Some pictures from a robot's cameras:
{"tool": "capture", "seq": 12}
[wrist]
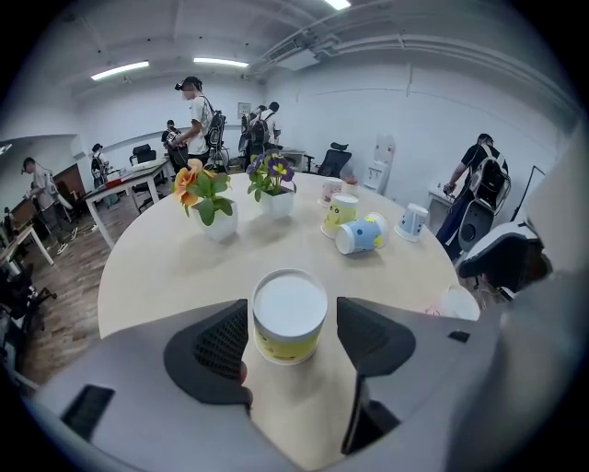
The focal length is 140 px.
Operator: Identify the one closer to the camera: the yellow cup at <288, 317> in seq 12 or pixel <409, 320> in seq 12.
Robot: pixel <409, 320> in seq 12
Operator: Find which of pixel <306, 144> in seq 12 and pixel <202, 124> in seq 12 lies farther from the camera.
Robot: pixel <306, 144> in seq 12
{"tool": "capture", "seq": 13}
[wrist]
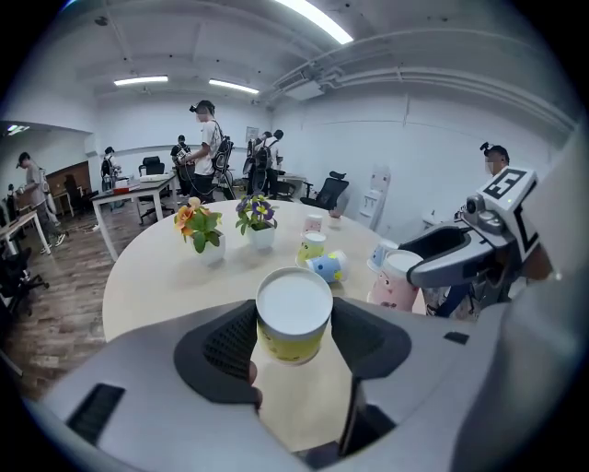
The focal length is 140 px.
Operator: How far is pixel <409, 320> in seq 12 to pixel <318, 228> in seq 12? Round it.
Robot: about 0.3 m
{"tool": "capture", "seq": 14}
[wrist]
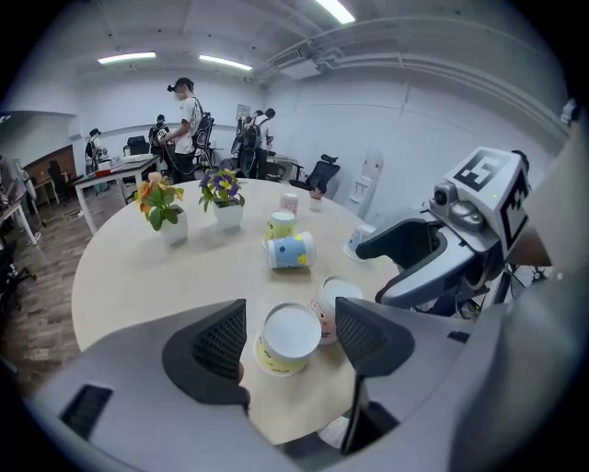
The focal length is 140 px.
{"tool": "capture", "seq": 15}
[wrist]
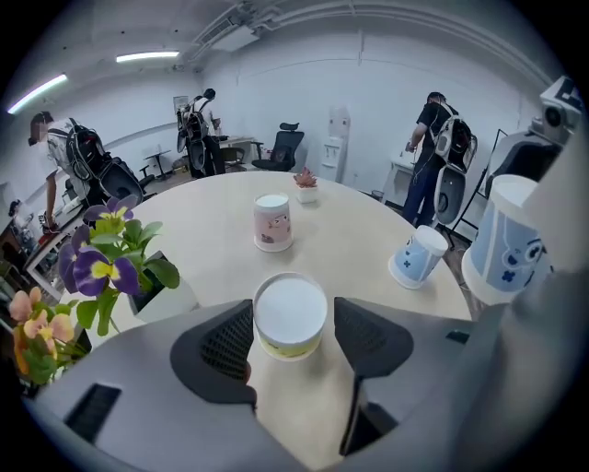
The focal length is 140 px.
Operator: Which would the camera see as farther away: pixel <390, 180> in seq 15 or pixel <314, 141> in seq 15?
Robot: pixel <314, 141> in seq 15
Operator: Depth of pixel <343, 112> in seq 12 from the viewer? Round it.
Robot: about 2.1 m
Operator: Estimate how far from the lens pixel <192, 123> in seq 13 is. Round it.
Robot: about 2.9 m
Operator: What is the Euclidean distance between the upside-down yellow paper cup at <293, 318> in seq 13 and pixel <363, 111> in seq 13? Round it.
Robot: about 3.4 m
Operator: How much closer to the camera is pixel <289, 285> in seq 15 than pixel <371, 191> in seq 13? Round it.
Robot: 2.0 m
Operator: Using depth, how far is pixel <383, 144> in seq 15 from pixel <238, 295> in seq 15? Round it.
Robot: about 2.4 m
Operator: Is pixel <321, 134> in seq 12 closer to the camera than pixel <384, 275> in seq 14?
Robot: nope
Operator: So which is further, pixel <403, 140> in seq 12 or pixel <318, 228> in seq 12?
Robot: pixel <403, 140> in seq 12
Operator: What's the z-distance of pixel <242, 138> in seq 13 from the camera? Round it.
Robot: about 4.0 m
